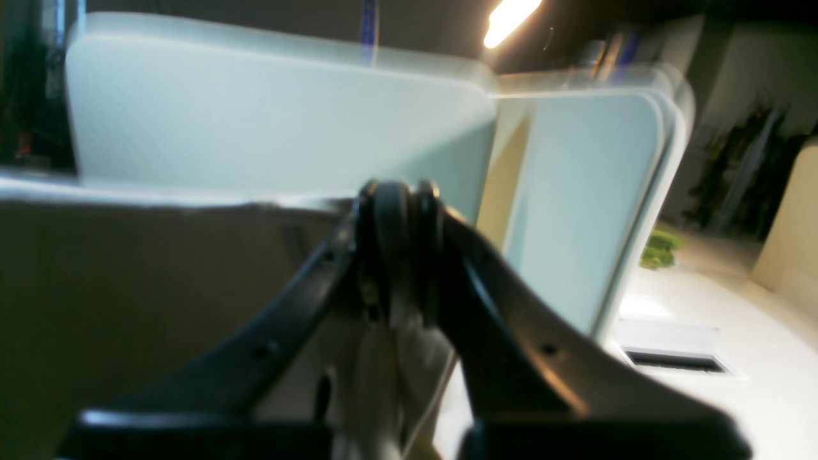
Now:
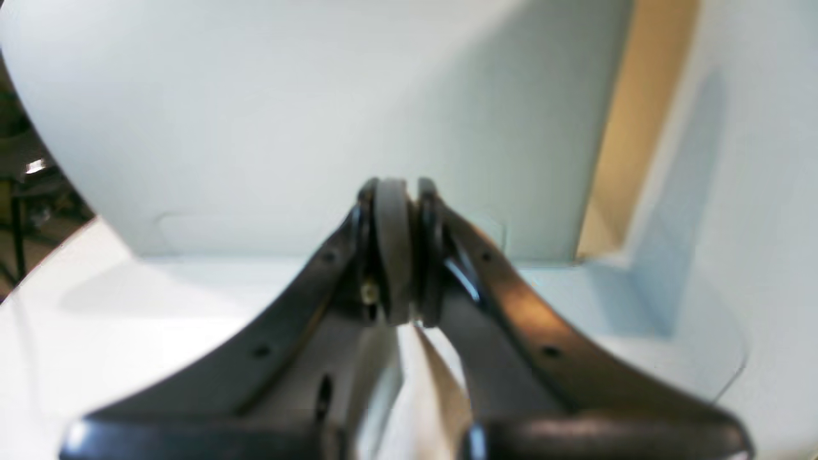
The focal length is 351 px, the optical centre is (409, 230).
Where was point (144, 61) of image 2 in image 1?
[205, 118]
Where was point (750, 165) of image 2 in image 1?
[539, 236]
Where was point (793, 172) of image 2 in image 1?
[551, 237]
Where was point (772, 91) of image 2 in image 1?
[544, 201]
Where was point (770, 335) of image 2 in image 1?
hidden
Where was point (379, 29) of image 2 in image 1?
[363, 136]
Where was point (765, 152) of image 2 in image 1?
[543, 229]
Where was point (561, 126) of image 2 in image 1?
[456, 209]
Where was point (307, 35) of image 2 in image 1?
[320, 129]
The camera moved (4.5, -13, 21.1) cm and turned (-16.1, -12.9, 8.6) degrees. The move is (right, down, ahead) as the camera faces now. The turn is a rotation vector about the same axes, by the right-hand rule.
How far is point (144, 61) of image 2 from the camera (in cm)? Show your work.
In image 1: (205, 118)
Lens distortion: small
With the camera's turn undone = (205, 118) rotated by (16.1, 12.9, -8.6) degrees = (261, 44)
Shift in x = 261 − 144 = 117 px
Pixels from centre = 261 − 409 = -148 px
Depth = (focal length × move right − pixels from centre × move ahead) / shift = (351 × 4.5 − (-148) × 21.1) / 117 = (1579.5 − (-3122.8)) / 117 = 4702.3 / 117 = 40.2 cm
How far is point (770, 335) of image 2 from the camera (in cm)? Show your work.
In image 1: hidden, so can't triangulate
Depth by eye ≈ 27.8 cm
